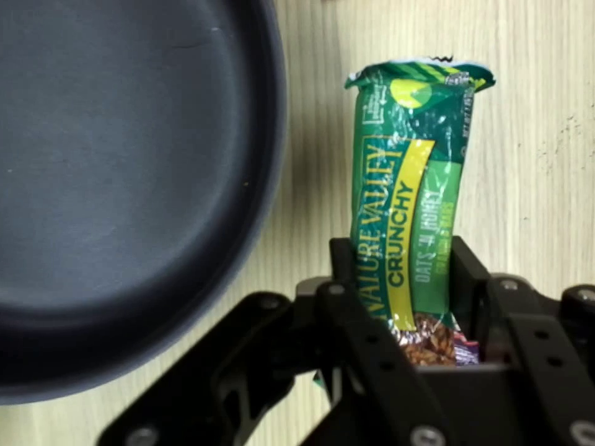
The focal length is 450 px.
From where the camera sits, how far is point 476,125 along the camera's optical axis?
0.25 meters

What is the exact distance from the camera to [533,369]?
0.273 ft

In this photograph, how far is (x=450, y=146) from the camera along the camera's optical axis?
5.76 inches

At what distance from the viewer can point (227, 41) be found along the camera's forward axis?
9.58 inches

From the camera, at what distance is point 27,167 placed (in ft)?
0.84

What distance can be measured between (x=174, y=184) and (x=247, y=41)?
0.09 m

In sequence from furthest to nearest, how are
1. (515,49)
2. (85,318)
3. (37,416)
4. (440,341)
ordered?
(37,416) > (85,318) > (515,49) > (440,341)

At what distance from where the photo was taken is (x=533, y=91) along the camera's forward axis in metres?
0.25

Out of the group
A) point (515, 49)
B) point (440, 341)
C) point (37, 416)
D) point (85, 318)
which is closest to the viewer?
point (440, 341)

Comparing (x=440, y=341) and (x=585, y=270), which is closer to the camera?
(x=440, y=341)

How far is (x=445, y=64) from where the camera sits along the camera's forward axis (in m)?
0.14

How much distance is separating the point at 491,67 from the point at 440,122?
0.13m

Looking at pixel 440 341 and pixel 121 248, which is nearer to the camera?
pixel 440 341

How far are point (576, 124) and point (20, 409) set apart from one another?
36.8 centimetres

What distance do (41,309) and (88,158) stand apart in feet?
0.30

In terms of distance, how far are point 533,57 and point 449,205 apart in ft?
0.49

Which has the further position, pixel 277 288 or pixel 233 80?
pixel 277 288

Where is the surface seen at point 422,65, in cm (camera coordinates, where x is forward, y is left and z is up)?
(14.4, -4.0, 5.1)

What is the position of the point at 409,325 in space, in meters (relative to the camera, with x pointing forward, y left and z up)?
(0.154, -0.039, -0.035)

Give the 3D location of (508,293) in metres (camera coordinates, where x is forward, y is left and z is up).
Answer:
(0.117, -0.055, -0.019)

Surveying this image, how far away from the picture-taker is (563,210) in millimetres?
256

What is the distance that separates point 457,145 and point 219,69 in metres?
0.15

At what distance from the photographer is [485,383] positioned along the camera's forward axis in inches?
3.51
